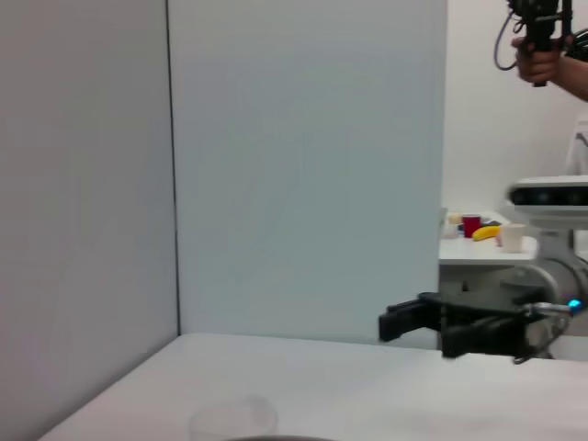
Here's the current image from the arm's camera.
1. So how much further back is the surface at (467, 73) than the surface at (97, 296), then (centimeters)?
approximately 160.4cm
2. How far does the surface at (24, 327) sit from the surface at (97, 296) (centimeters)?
approximately 12.3cm
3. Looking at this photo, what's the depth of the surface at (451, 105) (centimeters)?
approximately 231.6cm
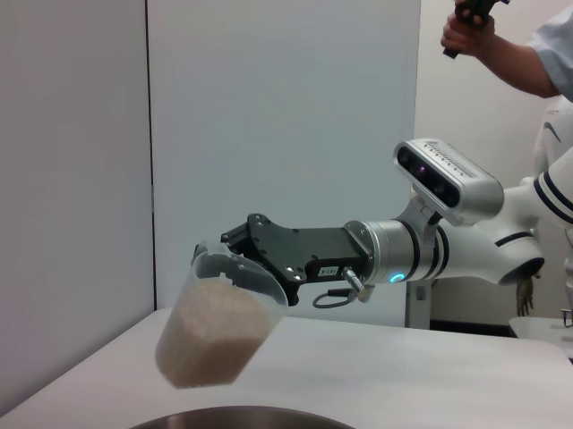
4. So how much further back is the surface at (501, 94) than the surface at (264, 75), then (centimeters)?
approximately 145.7cm
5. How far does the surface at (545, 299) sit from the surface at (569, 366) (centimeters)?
approximately 203.5cm
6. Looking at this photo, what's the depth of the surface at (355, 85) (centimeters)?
approximately 77.1cm
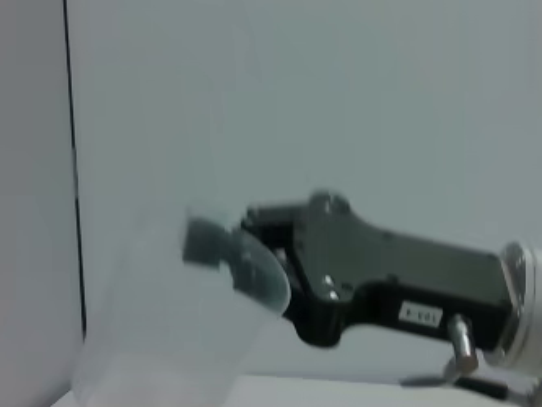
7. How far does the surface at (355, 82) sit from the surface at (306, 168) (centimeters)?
approximately 8.2cm
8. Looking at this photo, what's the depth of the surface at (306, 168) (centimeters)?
approximately 81.9cm
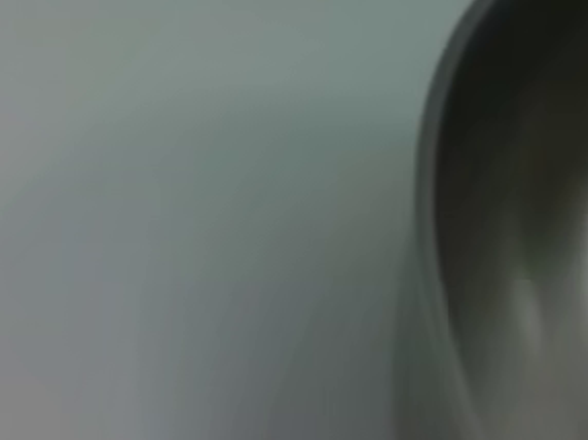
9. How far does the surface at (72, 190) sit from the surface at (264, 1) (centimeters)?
approximately 8.9cm
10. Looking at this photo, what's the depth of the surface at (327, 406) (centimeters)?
approximately 28.6cm
